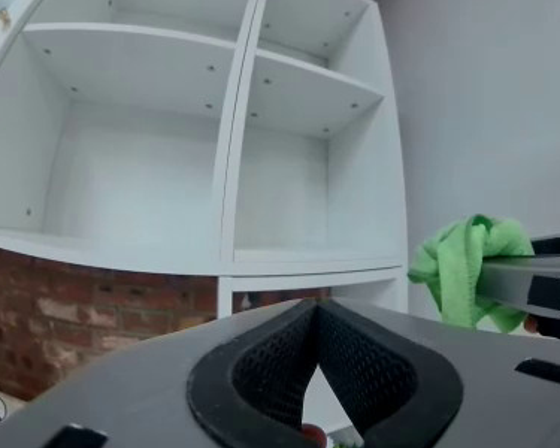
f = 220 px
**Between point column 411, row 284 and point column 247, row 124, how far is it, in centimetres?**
72.6

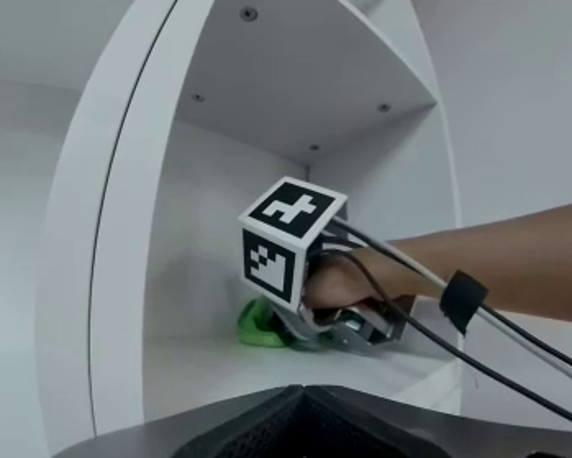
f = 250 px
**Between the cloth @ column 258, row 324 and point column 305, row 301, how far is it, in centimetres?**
10.1

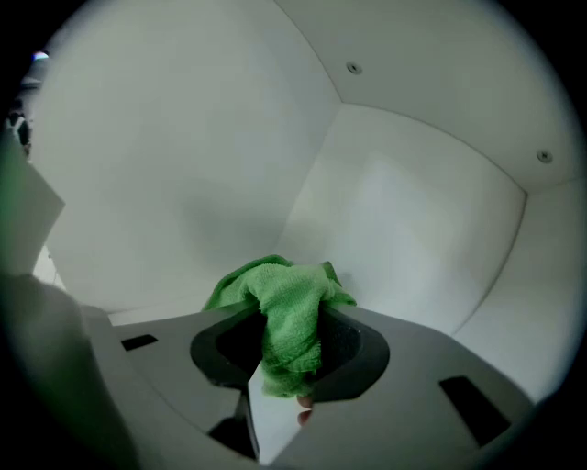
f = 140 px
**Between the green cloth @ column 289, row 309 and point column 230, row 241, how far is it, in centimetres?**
10.4

